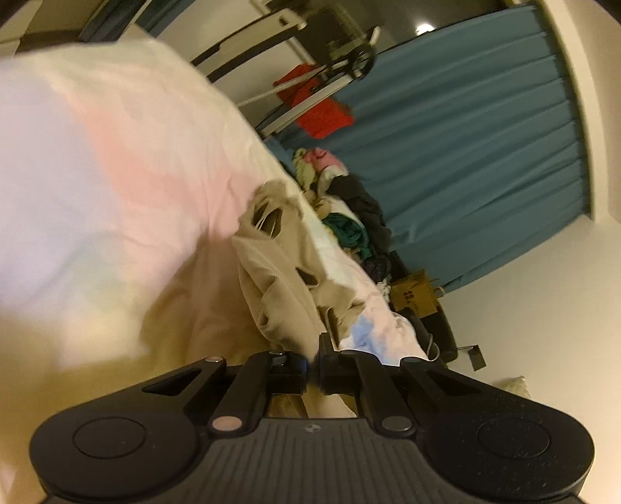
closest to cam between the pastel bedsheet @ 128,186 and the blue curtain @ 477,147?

the pastel bedsheet

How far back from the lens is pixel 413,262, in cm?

199.3 centimetres

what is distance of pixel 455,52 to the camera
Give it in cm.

113.5 centimetres

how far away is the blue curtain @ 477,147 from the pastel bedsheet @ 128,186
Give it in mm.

1844 millimetres

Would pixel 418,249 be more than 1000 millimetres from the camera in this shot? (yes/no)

yes

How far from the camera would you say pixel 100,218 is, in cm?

17.8 centimetres

